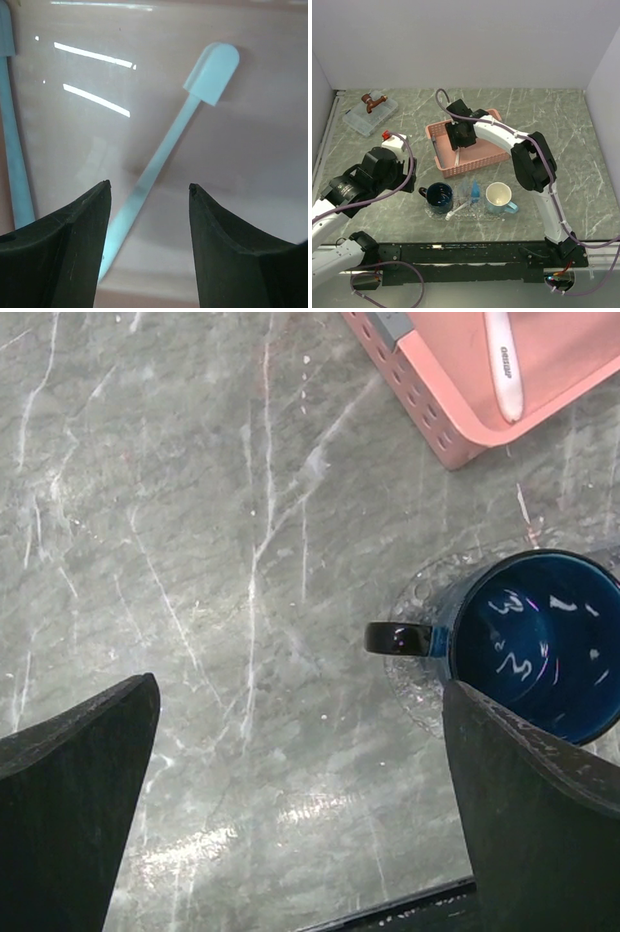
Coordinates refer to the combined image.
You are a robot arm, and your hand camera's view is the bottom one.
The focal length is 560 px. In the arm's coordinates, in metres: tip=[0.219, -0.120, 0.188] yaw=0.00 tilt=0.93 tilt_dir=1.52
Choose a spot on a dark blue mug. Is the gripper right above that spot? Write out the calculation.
Dark blue mug: pixel (548, 643)
Spot straight below the gripper: (290, 666)
Error right in the image ~ 0.139 m
Error up in the image ~ 0.015 m
Image right, in the arm's axes = (cos(yaw), sin(yaw)) = (cos(0.00), sin(0.00)) = (1.000, 0.000)
Image up, in the arm's axes = (-sin(yaw), cos(yaw)) = (0.000, 1.000)
Move = error right * image right + error up * image up = 0.139 * (1.000, 0.000) + 0.015 * (0.000, 1.000) = (0.139, 0.015) m
New position = tip + move = (0.219, -0.120) + (0.139, 0.015) = (0.358, -0.105) m
Length of the move = sqrt(0.139**2 + 0.015**2) = 0.140 m
Lined up (within 0.02 m)? 0.140 >= 0.02, so no
